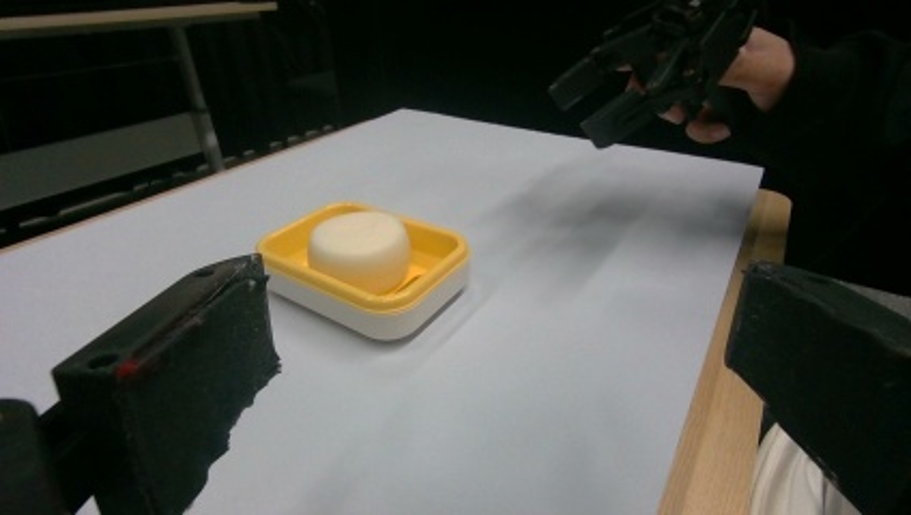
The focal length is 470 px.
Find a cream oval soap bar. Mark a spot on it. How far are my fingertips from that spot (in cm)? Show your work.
Where the fingertips would meet: pixel (495, 288), depth ~ 11.4 cm
Cream oval soap bar: pixel (359, 245), depth ~ 29.0 cm
Ahead = object depth - fingertip depth = 29.0 - 11.4 = 17.6 cm
Right of the fingertips ~ -6.9 cm
Down from the fingertips ~ -1.5 cm
Distance = sqrt(ahead**2 + right**2 + down**2) = sqrt(17.6**2 + (-6.9)**2 + (-1.5)**2) = 19.0 cm
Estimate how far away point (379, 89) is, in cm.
127.6
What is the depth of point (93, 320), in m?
0.306
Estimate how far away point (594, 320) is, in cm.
29.8
